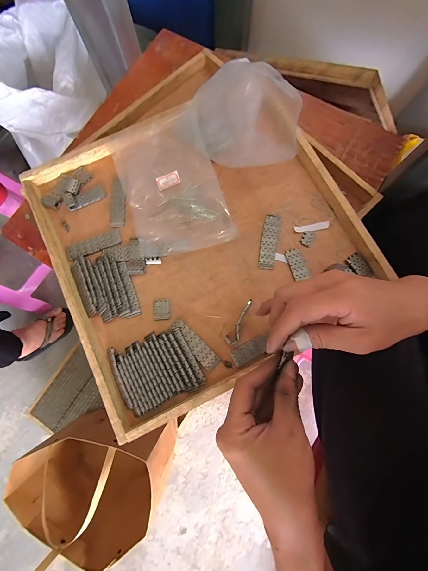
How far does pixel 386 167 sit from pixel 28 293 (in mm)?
995

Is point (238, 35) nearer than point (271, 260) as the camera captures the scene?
No

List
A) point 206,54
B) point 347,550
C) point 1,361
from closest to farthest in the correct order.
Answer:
point 347,550
point 206,54
point 1,361

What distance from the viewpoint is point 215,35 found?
2.621 feet

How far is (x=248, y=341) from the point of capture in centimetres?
32.1

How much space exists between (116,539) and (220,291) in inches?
20.32

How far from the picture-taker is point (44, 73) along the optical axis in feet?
2.30

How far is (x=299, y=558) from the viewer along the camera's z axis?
16.0 centimetres

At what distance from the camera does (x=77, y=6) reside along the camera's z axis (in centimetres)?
40.4

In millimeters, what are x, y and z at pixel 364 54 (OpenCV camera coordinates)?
(424, -650, 688)

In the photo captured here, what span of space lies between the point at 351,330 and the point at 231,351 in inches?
6.72

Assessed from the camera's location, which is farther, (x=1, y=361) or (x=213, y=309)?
(x=1, y=361)

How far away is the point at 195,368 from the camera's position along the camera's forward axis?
1.035 feet

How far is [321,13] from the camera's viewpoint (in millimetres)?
647

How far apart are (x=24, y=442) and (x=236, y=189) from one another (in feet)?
3.47

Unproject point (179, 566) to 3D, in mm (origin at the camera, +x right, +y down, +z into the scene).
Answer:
(-106, 863, 751)

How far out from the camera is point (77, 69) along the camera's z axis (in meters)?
0.58

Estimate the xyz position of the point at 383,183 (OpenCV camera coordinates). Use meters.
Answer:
(0.285, -0.172, 0.411)

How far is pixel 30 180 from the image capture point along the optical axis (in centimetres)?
36.5

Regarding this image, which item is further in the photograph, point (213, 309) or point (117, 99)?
point (117, 99)

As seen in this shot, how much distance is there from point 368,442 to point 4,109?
93.8 cm

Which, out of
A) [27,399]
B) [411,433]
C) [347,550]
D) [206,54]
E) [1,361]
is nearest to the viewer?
[347,550]

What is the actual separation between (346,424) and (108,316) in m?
0.37
